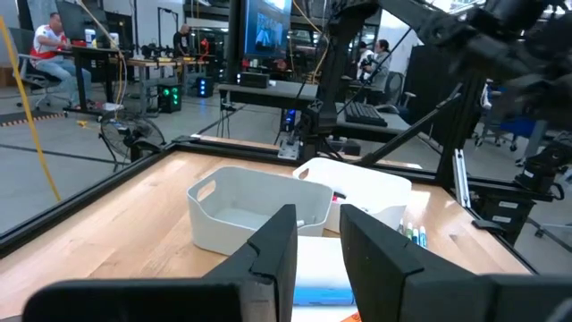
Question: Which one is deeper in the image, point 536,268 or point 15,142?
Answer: That's point 15,142.

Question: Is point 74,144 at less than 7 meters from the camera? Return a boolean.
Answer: true

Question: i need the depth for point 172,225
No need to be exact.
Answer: Estimated at 0.5 meters.

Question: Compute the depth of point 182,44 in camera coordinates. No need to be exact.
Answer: It's 4.2 meters away.

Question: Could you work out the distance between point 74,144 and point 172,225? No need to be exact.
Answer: Straight line: 3.1 meters.

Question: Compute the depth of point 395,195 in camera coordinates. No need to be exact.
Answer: Depth: 0.5 meters.

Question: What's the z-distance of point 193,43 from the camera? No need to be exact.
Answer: It's roughly 4.3 meters from the lens.

